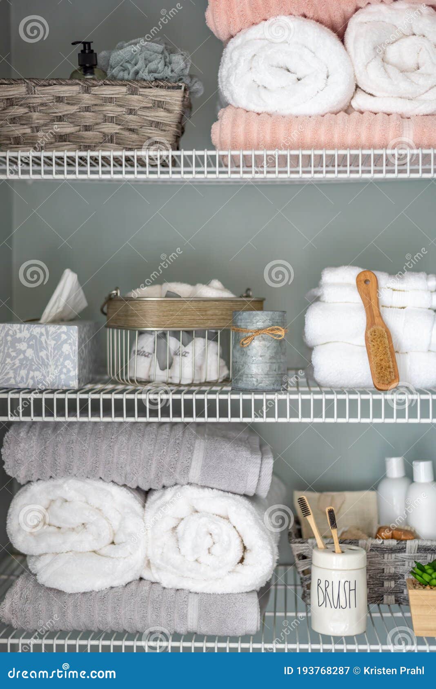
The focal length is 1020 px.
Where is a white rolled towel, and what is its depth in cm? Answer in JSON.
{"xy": [211, 539], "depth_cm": 153.8}
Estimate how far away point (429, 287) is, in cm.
156.9
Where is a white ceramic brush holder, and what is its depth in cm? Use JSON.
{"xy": [339, 591], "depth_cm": 149.0}
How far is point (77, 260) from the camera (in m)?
1.83
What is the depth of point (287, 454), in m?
1.82
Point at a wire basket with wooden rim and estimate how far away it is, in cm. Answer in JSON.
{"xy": [172, 338], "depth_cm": 159.0}
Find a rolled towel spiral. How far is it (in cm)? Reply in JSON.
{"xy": [287, 68], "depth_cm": 157.4}
